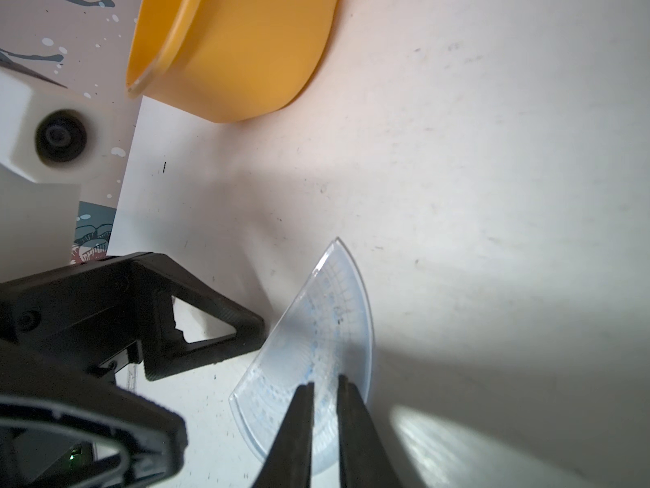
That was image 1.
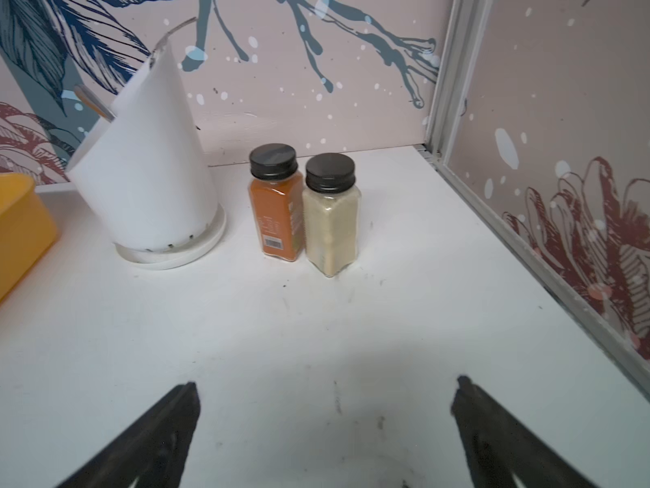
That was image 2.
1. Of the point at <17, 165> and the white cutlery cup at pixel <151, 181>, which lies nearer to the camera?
the white cutlery cup at pixel <151, 181>
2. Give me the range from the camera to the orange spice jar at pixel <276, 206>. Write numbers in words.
two hundred fifty-eight millimetres
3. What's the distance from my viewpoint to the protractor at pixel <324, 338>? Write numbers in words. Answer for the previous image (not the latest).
one hundred twelve millimetres
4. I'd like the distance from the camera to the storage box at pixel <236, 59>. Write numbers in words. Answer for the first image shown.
one hundred eighteen millimetres
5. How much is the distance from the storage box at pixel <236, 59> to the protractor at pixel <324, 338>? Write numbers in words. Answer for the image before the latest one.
one hundred eighteen millimetres
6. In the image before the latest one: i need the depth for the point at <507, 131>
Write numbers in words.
seventy-six millimetres
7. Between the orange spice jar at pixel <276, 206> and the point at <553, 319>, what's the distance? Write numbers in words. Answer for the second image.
two hundred seventy-four millimetres
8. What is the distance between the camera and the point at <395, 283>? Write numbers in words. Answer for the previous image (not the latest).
ninety-three millimetres
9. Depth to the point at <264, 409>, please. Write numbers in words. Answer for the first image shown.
one hundred thirty-one millimetres
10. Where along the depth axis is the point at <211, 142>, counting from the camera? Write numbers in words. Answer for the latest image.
four hundred ninety-three millimetres
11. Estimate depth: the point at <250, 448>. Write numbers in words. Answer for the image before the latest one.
one hundred thirty-four millimetres
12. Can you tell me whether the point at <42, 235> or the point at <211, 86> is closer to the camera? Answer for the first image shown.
the point at <42, 235>
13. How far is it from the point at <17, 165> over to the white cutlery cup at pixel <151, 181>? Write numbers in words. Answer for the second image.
four hundred seventeen millimetres
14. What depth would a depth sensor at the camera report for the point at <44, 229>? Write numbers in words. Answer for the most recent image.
three hundred eleven millimetres
